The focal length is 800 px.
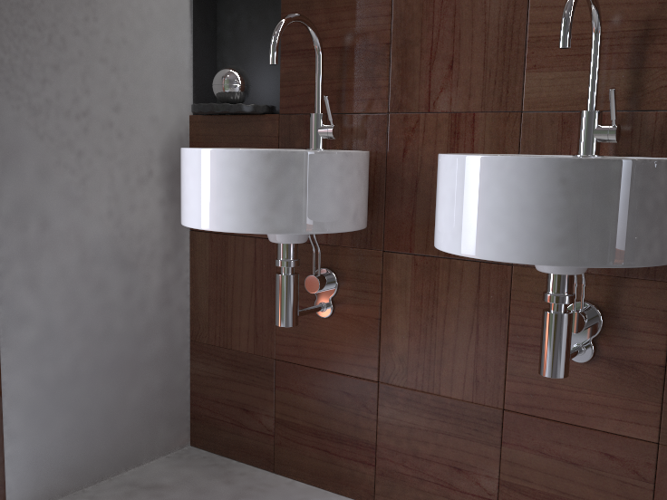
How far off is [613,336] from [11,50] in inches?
55.0

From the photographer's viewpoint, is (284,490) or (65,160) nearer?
(65,160)

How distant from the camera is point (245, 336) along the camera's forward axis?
216 centimetres

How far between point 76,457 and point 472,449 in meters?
0.97

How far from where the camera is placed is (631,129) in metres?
1.56

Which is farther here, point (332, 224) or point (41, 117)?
point (41, 117)

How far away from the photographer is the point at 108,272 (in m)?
2.01

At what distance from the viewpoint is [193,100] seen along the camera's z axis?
220cm

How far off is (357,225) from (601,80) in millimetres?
553

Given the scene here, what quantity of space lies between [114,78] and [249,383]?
87cm

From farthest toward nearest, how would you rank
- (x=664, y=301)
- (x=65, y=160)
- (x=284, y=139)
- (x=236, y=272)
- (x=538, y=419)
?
(x=236, y=272)
(x=284, y=139)
(x=65, y=160)
(x=538, y=419)
(x=664, y=301)

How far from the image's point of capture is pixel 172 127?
84.8 inches

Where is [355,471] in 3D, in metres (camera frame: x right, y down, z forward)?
(0.06, 0.55, 1.99)

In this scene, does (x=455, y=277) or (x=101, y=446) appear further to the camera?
(x=101, y=446)

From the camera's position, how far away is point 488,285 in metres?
1.75

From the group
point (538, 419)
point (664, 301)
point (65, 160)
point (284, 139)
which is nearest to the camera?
point (664, 301)

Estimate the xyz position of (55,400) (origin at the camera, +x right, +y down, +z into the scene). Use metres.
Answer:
(-0.67, 0.37, 1.91)

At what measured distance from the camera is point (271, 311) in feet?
6.89

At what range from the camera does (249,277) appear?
213 centimetres

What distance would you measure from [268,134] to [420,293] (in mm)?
576

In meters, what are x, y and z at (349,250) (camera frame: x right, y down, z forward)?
(0.04, 0.00, 1.94)

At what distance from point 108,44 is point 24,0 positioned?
244mm

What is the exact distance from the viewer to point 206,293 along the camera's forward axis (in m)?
2.23
